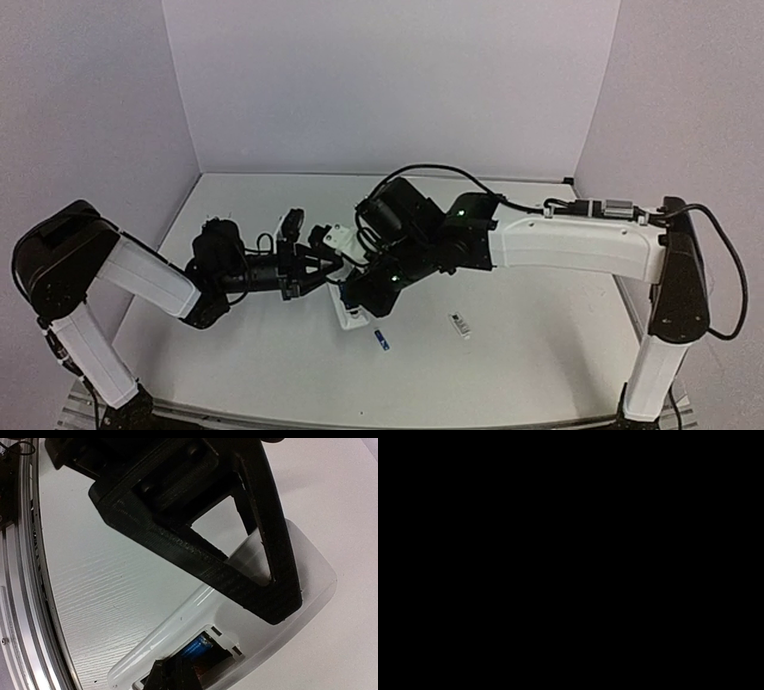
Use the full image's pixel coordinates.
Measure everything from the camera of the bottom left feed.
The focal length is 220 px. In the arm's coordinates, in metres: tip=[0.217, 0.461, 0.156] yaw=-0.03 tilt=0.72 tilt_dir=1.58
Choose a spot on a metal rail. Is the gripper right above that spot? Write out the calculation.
Metal rail: at (15, 597)
Spot straight below the gripper: (171, 669)
Offset right in the picture ≈ -0.238 m
Offset up in the picture ≈ 0.041 m
Picture right, in the arm's axes = (cos(yaw), sin(yaw)) = (cos(-0.03), sin(-0.03)) = (1.000, -0.030)
Picture up, in the arm's axes = (-sin(yaw), cos(yaw)) = (0.030, 1.000)
Move = offset right × picture right + offset up × picture up = -0.238 × (1.000, -0.030) + 0.041 × (0.030, 1.000) = (-0.237, 0.048) m
New position = tip + move = (0.217, 0.461) + (-0.237, 0.048) = (-0.020, 0.509) m
Distance to move = √((-0.237)² + 0.048²) = 0.242 m
Lined up (within 0.02 m)? 0.242 ≥ 0.02, so no
